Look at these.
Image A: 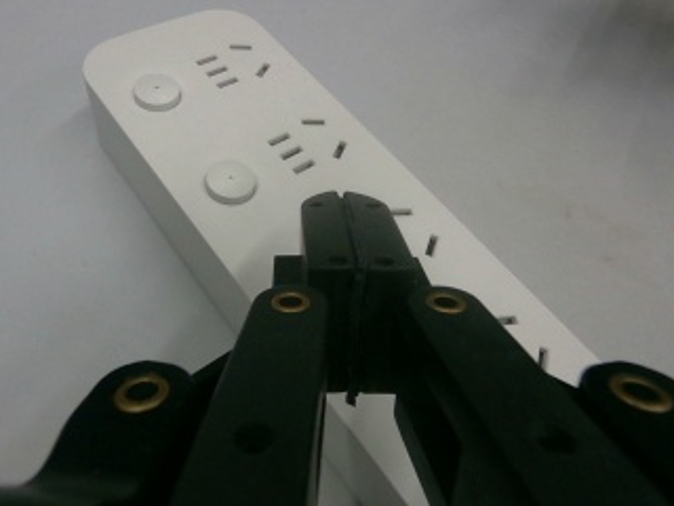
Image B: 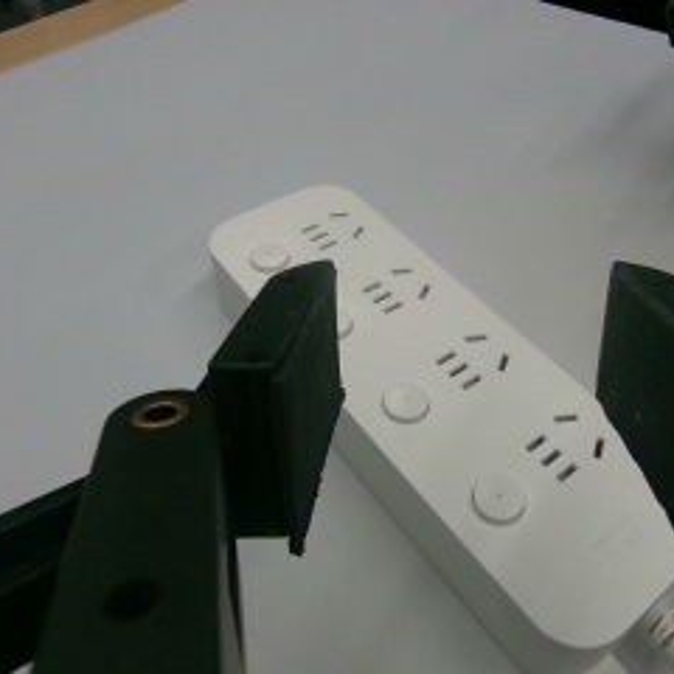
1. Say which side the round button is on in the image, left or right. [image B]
right
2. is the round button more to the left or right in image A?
left
